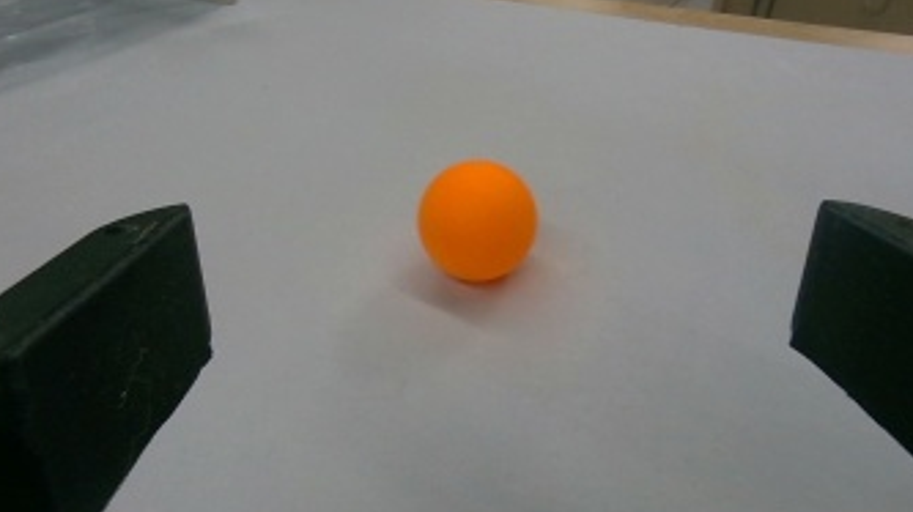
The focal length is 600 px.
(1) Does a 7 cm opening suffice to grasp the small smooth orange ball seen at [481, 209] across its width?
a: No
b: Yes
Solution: b
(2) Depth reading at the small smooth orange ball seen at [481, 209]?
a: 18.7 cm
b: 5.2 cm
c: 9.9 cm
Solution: a
